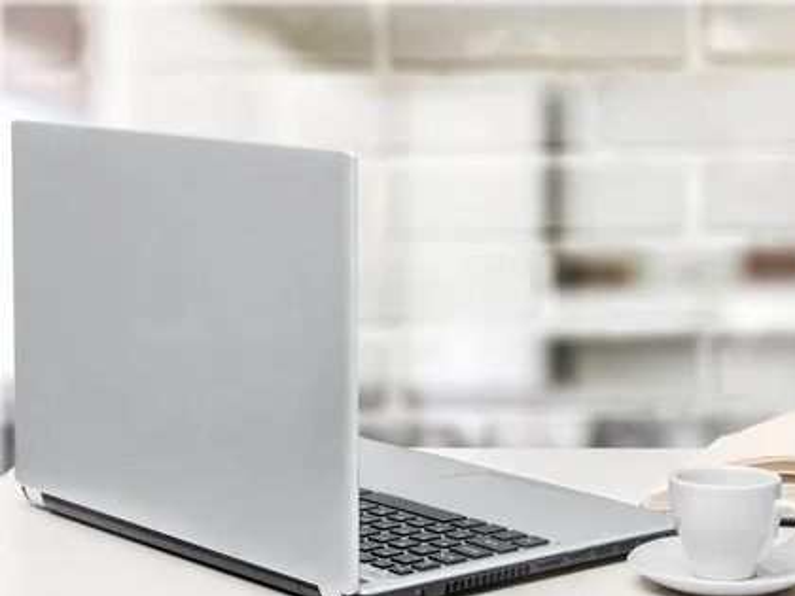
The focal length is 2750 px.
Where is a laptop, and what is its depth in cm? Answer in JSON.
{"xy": [245, 383], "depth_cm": 158.5}
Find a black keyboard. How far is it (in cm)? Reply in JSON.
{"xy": [428, 536], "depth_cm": 164.8}
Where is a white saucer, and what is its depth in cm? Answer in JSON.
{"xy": [763, 583], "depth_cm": 157.3}
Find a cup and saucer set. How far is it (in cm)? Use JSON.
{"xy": [729, 536], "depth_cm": 158.0}
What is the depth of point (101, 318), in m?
1.71
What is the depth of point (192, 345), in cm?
162.7
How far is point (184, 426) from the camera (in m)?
1.64
